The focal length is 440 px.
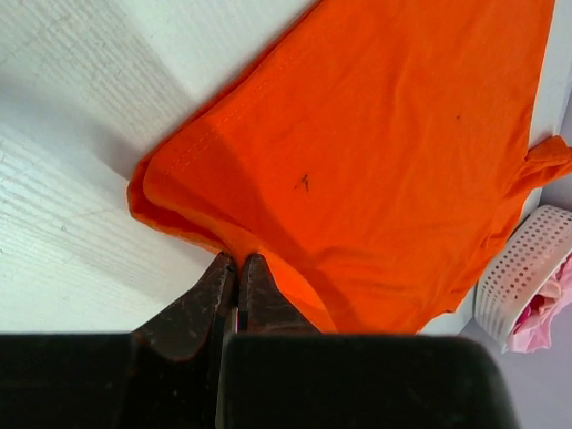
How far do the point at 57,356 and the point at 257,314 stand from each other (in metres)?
0.060

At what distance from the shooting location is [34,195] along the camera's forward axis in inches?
6.53

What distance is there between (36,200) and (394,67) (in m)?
0.219

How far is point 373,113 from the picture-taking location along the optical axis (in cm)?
29.0

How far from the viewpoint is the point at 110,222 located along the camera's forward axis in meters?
0.197

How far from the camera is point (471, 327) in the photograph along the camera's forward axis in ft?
3.320

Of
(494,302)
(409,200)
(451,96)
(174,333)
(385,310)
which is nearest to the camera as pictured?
(174,333)

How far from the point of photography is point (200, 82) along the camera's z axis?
7.49 inches

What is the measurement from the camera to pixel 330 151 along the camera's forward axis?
11.06 inches

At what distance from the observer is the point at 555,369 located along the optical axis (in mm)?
938

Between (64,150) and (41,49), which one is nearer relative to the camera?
(41,49)

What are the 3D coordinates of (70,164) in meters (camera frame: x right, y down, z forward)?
(-0.087, -0.020, 0.169)

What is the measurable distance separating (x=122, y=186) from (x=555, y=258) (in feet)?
2.351

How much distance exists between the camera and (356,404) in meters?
0.032

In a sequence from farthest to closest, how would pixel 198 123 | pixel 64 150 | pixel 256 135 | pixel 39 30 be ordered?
pixel 256 135, pixel 198 123, pixel 64 150, pixel 39 30

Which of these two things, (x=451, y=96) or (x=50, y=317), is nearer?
(x=50, y=317)

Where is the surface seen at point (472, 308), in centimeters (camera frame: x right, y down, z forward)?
(38.8, 19.7, 93.0)

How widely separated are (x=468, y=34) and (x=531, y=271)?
0.519m

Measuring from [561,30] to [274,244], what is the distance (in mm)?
363

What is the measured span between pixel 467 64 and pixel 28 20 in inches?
12.07

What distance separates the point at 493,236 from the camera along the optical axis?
64.9cm

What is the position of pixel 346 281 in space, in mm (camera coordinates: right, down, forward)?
(55, 61, 405)

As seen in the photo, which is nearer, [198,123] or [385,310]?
[198,123]
